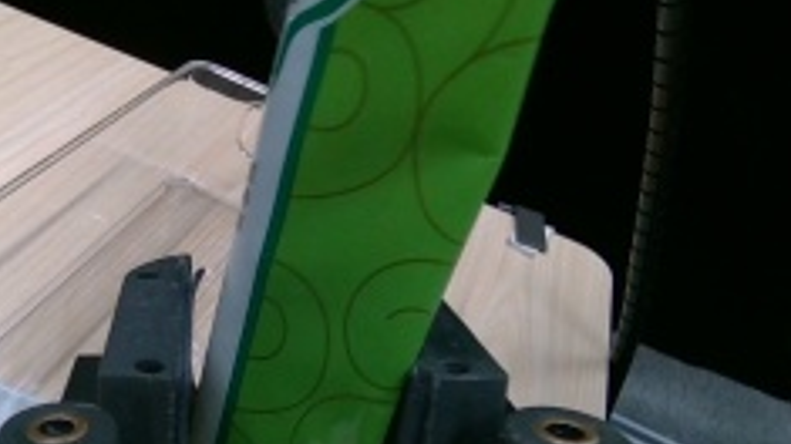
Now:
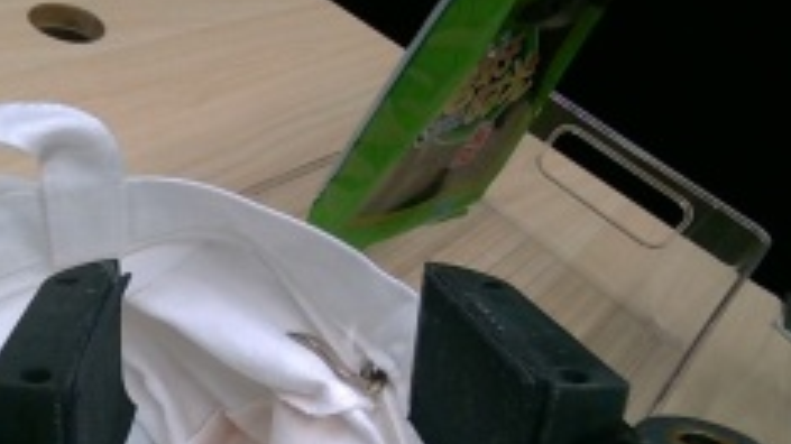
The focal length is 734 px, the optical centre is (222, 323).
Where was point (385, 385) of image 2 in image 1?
out of view
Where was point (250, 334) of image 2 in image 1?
out of view
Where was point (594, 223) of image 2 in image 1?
hidden
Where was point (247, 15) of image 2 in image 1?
out of view
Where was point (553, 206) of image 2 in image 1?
hidden
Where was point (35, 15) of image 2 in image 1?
out of view
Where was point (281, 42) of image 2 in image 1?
out of view
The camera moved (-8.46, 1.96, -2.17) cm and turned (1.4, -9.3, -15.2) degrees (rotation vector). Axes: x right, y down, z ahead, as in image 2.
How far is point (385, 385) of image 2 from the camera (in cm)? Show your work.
Same point in image 1: out of view, so can't triangulate
Estimated depth ~ 22.6 cm
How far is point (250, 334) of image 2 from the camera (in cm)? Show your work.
Same point in image 1: out of view, so can't triangulate
Estimated depth ~ 23.2 cm
